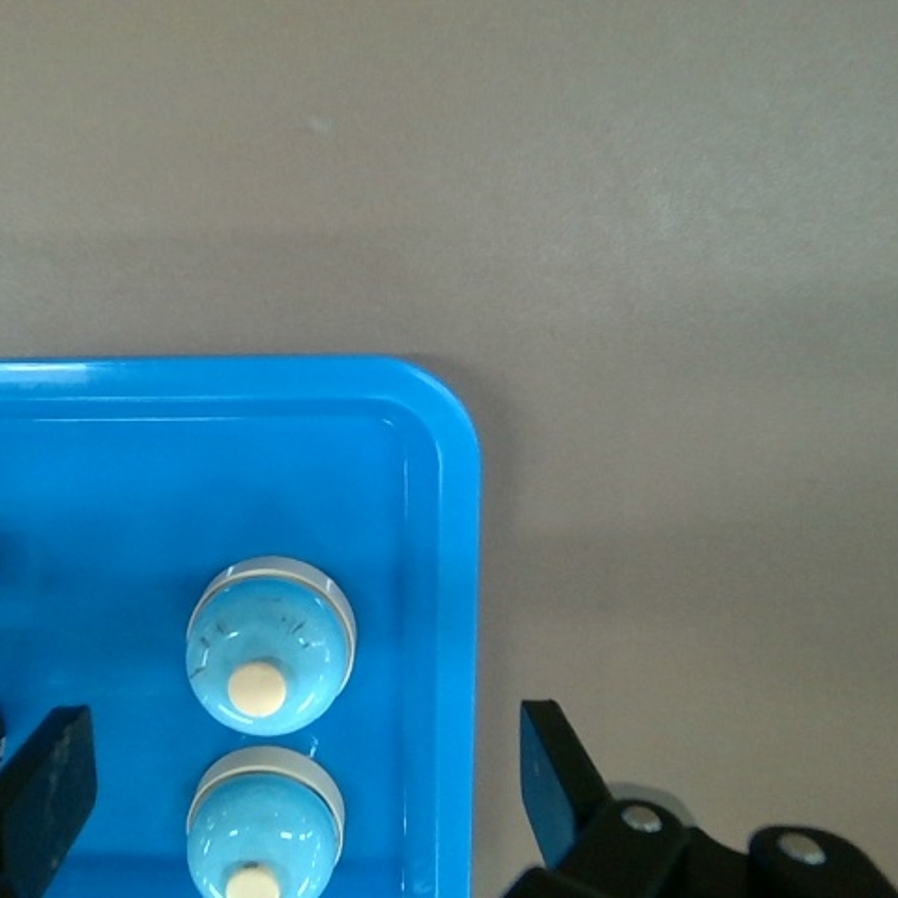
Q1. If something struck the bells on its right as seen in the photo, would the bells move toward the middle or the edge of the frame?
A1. the edge

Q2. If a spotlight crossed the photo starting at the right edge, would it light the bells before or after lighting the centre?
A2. after

